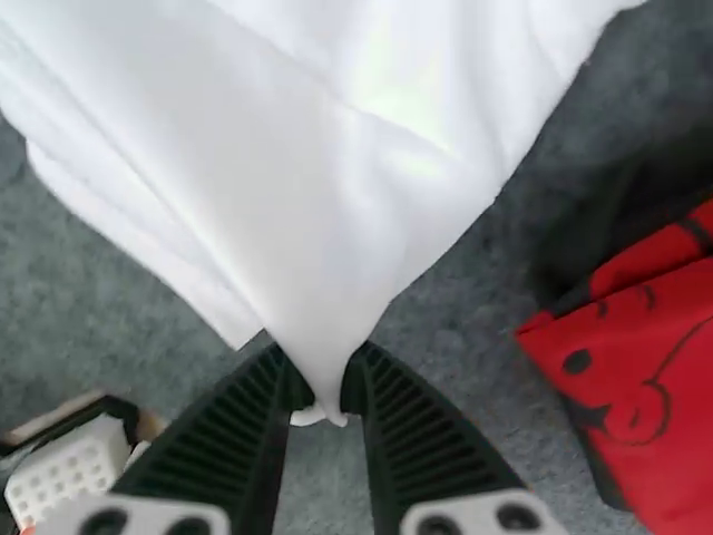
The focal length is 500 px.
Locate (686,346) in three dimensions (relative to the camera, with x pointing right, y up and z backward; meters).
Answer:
(0.107, -0.026, -0.168)

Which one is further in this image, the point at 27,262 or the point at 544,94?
the point at 27,262

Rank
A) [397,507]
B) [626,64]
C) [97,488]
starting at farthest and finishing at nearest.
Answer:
[97,488]
[626,64]
[397,507]

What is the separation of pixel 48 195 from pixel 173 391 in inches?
3.61

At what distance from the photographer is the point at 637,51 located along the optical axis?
0.549 feet

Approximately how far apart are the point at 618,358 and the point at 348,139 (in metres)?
0.11

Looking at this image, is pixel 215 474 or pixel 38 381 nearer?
pixel 215 474

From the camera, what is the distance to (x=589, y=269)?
0.17 meters

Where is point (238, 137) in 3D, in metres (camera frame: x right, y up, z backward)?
(-0.037, 0.037, -0.143)

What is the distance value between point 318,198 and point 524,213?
0.08 metres

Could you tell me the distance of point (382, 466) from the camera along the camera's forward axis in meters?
0.09

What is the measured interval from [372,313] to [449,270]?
6.0 centimetres

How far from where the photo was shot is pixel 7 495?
0.683ft

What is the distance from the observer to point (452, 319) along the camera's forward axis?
0.20 meters

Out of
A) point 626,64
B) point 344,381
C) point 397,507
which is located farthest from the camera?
point 626,64

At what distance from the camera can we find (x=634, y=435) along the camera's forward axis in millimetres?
181

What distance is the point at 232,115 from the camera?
142 mm

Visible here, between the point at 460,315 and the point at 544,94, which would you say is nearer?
the point at 544,94

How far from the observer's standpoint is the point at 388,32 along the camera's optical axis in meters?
0.14

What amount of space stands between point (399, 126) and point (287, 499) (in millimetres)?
184

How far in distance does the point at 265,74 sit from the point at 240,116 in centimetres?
1.5

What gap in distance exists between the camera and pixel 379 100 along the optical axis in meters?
0.15

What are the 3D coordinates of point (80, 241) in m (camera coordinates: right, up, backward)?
(-0.108, 0.010, -0.189)
